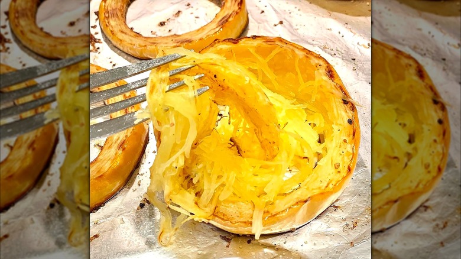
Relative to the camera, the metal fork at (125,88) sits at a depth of 278 mm.
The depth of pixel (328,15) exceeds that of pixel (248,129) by 71 mm.
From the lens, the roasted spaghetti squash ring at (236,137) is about 324 mm away.
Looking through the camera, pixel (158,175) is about 291 mm away.
